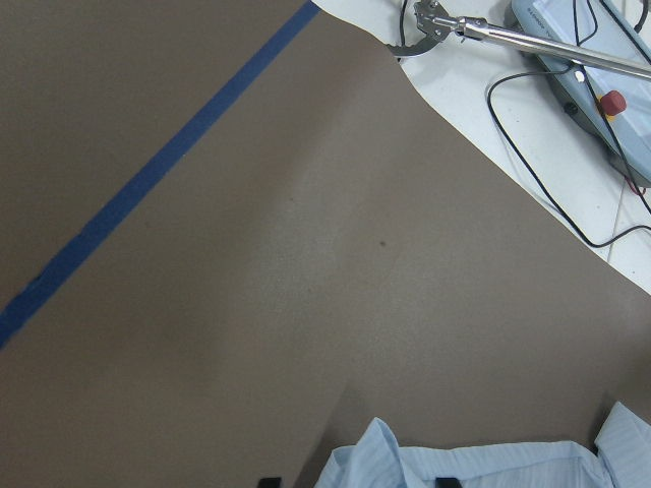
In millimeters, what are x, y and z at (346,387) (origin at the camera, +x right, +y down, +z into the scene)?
(10, 71, 239)

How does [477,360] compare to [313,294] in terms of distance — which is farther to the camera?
[477,360]

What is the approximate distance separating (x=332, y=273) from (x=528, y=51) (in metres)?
0.446

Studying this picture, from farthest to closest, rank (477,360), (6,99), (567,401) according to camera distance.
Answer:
(567,401)
(477,360)
(6,99)

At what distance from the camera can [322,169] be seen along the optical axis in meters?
0.274

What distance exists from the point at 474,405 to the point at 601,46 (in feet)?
1.873

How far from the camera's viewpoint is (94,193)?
0.700 ft

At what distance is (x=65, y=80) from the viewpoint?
22.3cm

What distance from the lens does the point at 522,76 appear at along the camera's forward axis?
0.564 metres

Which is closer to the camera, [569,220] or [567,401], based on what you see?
[567,401]

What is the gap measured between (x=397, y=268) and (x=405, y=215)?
0.120 feet

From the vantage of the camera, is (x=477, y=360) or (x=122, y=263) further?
(x=477, y=360)

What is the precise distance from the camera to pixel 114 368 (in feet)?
0.641

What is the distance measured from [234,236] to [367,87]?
5.63 inches

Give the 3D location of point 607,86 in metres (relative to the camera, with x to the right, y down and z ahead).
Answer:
(0.353, -0.200, 0.590)

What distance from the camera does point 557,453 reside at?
28.6cm

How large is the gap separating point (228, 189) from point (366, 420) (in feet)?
0.448

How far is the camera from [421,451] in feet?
0.802

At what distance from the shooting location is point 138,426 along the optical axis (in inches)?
7.59

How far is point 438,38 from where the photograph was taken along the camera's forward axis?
0.486 metres

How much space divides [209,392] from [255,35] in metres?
0.205

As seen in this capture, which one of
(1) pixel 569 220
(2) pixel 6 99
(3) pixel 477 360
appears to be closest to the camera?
(2) pixel 6 99

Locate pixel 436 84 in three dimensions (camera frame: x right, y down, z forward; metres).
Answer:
(0.118, -0.172, 0.504)
